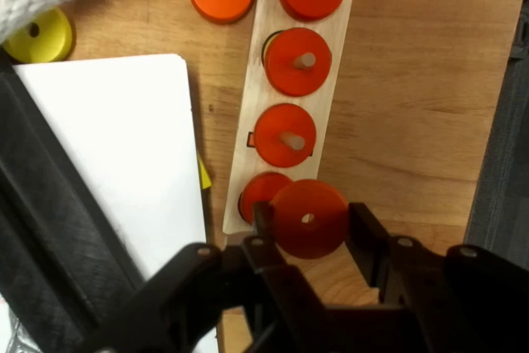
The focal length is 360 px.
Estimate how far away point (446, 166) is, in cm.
24.3
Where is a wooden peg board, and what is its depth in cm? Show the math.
Location: (273, 20)
Opposite edges: (240, 109), (327, 123)
Size in the image = √((327 − 240)² + (123 − 109)²) = 88 px
Physical size ≈ 5.3 cm
Depth = focal length × physical size ÷ size in the image = 360 × 5.3 ÷ 88 = 21.7 cm
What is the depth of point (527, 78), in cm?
118.8
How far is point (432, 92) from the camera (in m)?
0.231
